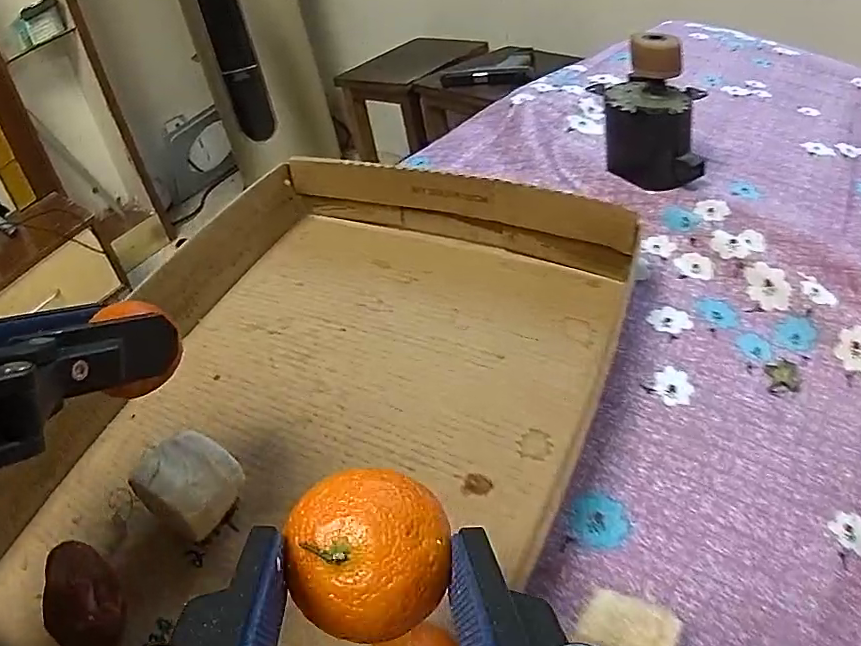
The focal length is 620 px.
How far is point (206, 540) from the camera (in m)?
0.221
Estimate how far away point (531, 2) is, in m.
1.281
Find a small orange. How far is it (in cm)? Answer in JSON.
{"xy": [144, 385], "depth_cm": 17.8}
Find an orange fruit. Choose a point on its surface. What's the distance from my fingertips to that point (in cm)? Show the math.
Where the fingertips would meet: pixel (367, 555), depth: about 12.9 cm
Orange fruit: pixel (366, 534), depth: about 11.2 cm
Ahead = object depth - fingertip depth = 11.2 - 12.9 = -1.7 cm
Right of the fingertips: about 0.0 cm
Down from the fingertips: about -0.9 cm
Distance = sqrt(ahead^2 + right^2 + down^2) = sqrt((-1.7)^2 + 0.0^2 + (-0.9)^2) = 1.9 cm
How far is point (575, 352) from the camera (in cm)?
25.6
